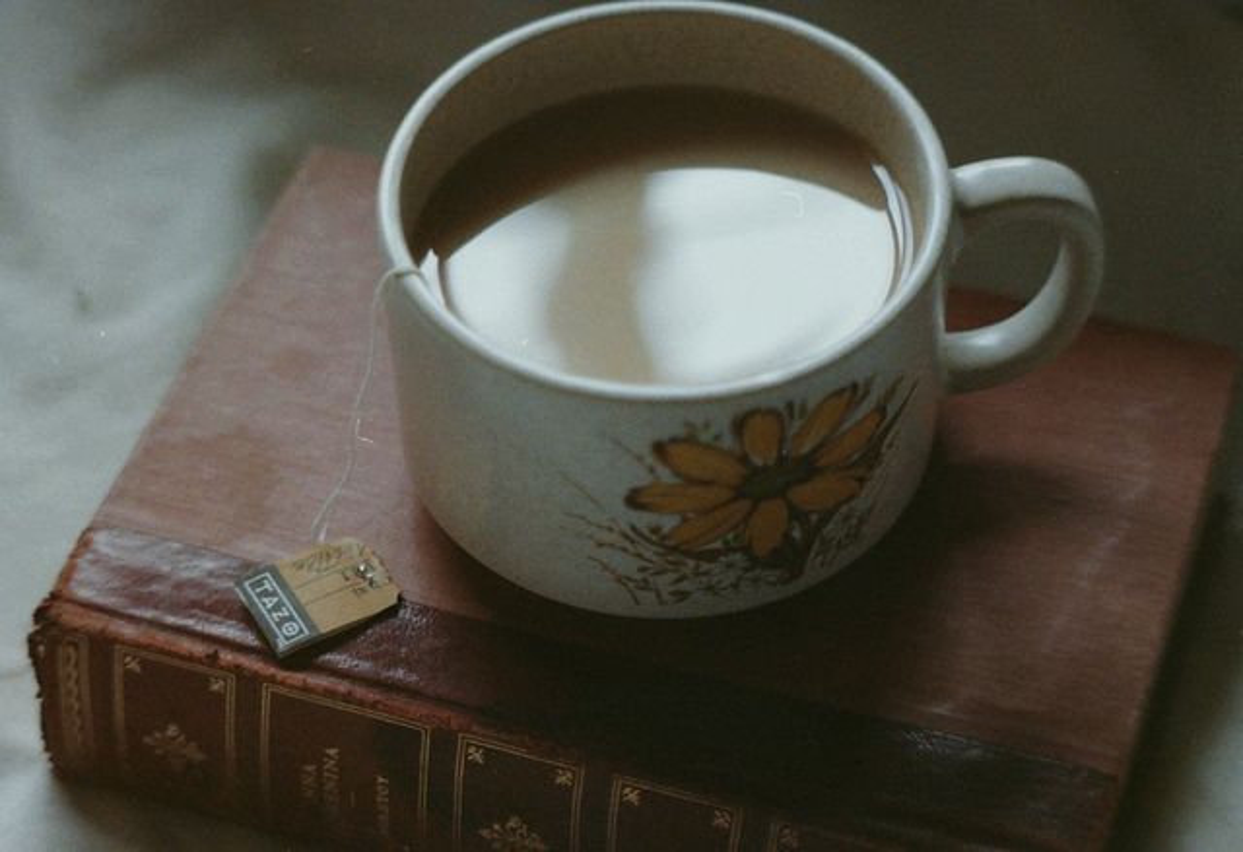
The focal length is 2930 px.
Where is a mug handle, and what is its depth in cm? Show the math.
Position in the image: (1061, 286)
Endpoints: (1007, 381), (1045, 160)
Apparent size = √((1045 - 1007)² + (381 - 160)²) = 224 px
Real size ≈ 4.1 cm
Depth = focal length · real size / apparent size = 2930 · 4.1 / 224 = 53.6 cm
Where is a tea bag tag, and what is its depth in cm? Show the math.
Position in the image: (317, 592)
Endpoints: (251, 612), (387, 573)
Apparent size = √((387 - 251)² + (612 - 573)²) = 141 px
Real size ≈ 2.6 cm
Depth = focal length · real size / apparent size = 2930 · 2.6 / 141 = 54.0 cm
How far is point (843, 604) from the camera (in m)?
0.542
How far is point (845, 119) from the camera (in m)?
0.553
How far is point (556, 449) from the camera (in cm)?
50.3
